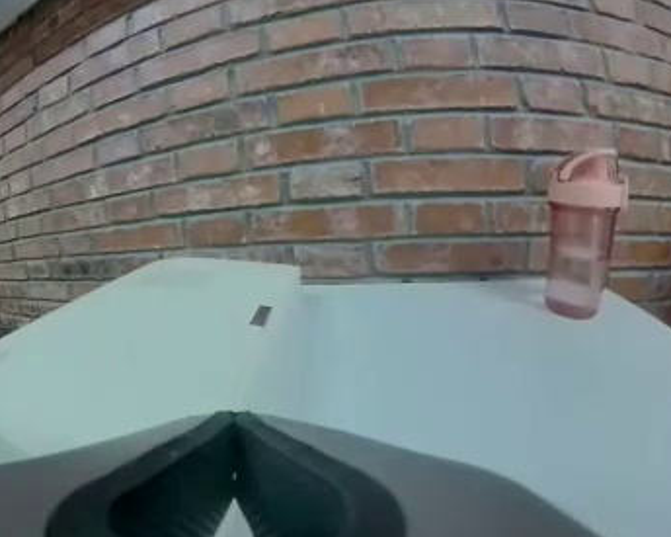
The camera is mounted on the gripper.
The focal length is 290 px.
### Depth estimate for the point at (x=92, y=32), please.
A) 23.9 centimeters B) 34.6 centimeters C) 50.2 centimeters
B

### How far would I have to move to get from the point at (x=4, y=229) to the point at (x=92, y=32) in a straight line?
A) 8.7 centimeters B) 16.5 centimeters C) 31.2 centimeters D) 58.8 centimeters
D

### Which is nearer to us in this shot, the point at (x=357, y=84) or the point at (x=215, y=446)?
A) the point at (x=215, y=446) B) the point at (x=357, y=84)
A

